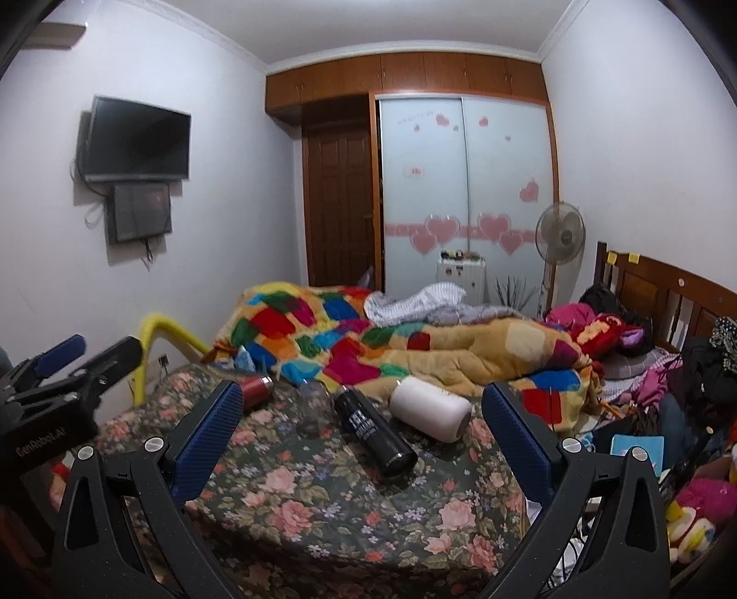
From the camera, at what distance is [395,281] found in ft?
7.82

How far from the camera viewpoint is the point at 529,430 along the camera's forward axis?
8.0cm

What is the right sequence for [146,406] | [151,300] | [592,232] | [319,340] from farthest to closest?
[592,232], [151,300], [319,340], [146,406]

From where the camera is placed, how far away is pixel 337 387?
2.483 feet

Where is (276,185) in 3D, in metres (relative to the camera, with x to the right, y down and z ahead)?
(-0.813, -1.170, 2.540)

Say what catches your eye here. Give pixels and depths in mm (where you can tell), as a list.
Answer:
- fan [560, 240]: 1469 mm
- wooden headboard [668, 295]
- black bottle [374, 436]: 406 mm
- red bottle [257, 390]: 553 mm
- white tumbler [431, 408]: 434 mm

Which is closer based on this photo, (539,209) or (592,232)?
(592,232)

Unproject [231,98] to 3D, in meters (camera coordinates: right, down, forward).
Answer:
(-1.005, -1.615, 1.631)

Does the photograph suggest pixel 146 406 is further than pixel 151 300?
No

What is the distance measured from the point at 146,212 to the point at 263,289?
2.540ft

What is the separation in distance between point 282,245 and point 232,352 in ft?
6.37

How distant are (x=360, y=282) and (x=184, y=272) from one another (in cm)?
175.8

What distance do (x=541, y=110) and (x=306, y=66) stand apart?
6.936 feet

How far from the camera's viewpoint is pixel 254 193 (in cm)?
219.6

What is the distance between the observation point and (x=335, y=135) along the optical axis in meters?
2.66

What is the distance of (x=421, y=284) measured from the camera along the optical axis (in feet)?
7.64

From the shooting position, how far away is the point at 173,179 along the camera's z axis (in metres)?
1.24

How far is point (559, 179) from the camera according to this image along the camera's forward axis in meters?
1.75
